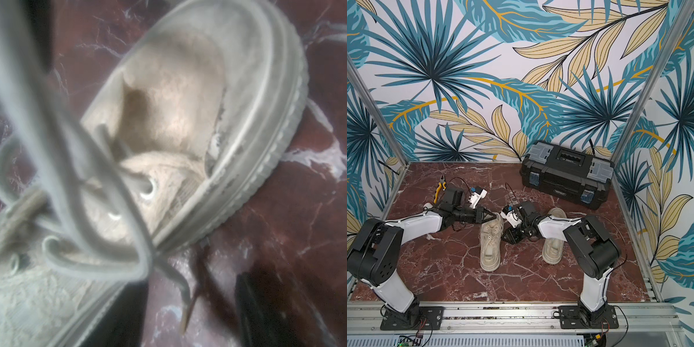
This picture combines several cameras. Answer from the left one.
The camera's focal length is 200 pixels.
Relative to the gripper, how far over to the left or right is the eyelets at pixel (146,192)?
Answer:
Should be 1.8 centimeters left.
